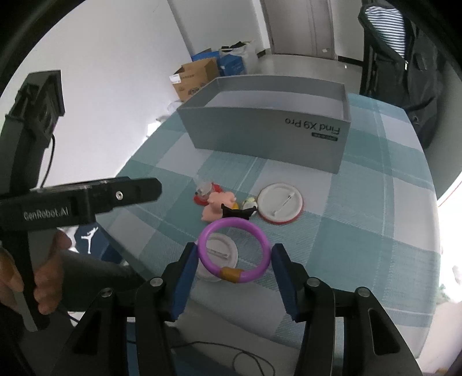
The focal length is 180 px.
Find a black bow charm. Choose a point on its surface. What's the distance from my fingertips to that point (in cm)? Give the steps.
Where the fingertips would meet: pixel (237, 249), depth ~ 12.9 cm
Black bow charm: pixel (238, 213), depth ~ 13.9 cm
Ahead = object depth - fingertip depth = 13.9 - 12.9 = 1.0 cm
Right of the fingertips ~ 0.1 cm
Down from the fingertips ~ -2.7 cm
Straight-line distance = sqrt(ahead**2 + right**2 + down**2) = sqrt(1.0**2 + 0.1**2 + (-2.7)**2) = 2.9 cm
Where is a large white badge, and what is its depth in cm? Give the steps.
Location: (281, 202)
Opposite edges: (257, 205), (303, 202)
Span in pixels = sqrt((303 - 257)**2 + (205 - 202)**2) = 46 px
Actual span ~ 4.1 cm
Distance from the camera = focal length * actual span / span in pixels = 180 * 4.1 / 46 = 16.0 cm
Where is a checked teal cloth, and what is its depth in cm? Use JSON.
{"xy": [361, 237], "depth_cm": 12.0}
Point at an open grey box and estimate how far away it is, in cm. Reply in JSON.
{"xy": [260, 136], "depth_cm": 16.7}
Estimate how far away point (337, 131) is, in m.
0.121
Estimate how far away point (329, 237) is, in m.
0.129
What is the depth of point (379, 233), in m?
0.115
